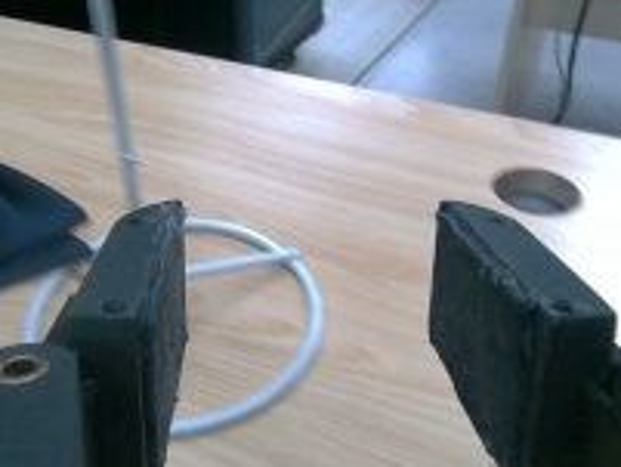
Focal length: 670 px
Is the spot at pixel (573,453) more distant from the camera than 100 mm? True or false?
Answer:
False
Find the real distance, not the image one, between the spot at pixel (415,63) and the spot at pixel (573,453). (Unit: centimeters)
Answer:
approx 209.2 cm
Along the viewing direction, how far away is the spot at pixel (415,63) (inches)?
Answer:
Its depth is about 81.8 in.
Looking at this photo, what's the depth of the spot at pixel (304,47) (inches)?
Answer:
Approximately 84.9 in.
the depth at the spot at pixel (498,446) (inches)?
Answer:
Somewhere near 3.3 in.
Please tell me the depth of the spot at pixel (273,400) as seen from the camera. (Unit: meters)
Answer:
It's roughly 0.275 m from the lens.
